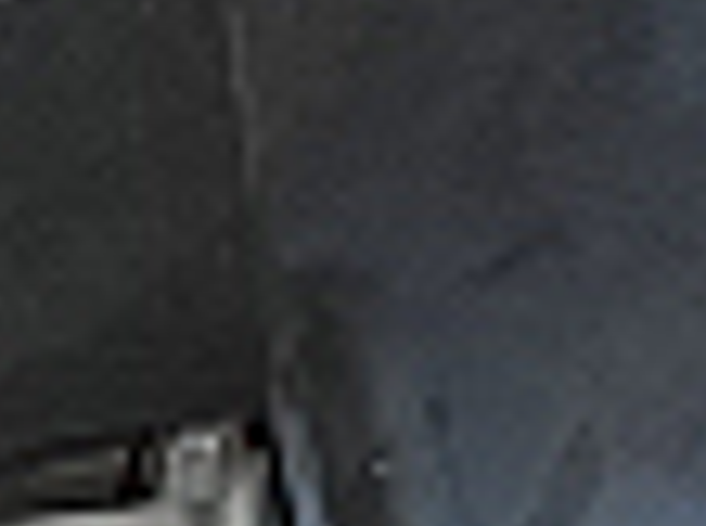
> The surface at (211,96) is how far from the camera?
50.3 cm
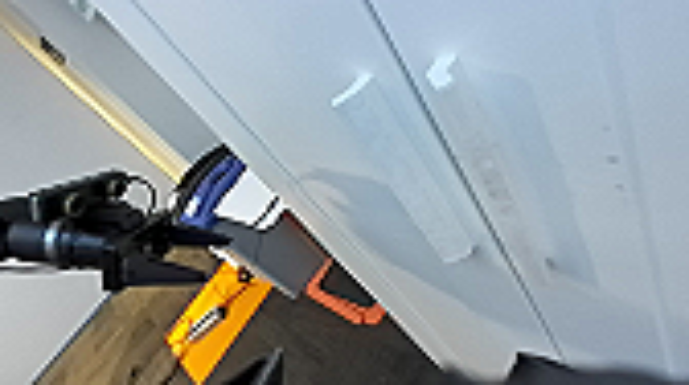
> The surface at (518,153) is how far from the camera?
22.7 cm
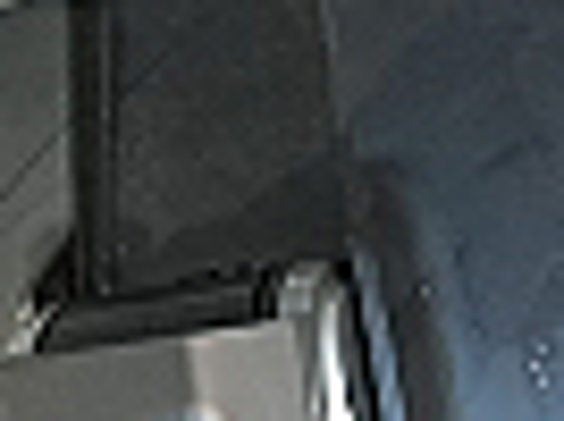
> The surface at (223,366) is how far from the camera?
26.5 cm
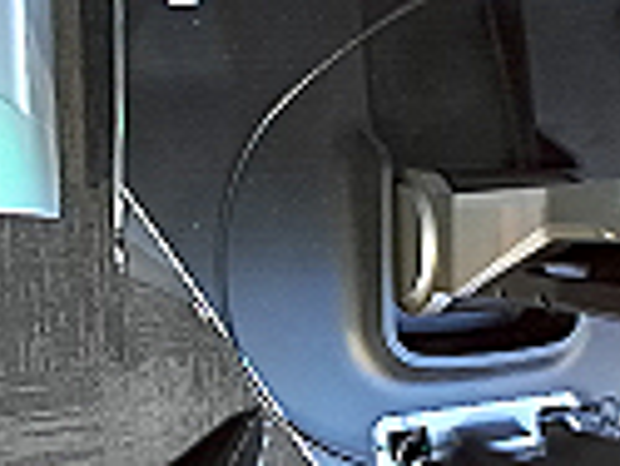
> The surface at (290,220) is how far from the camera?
40.5 cm
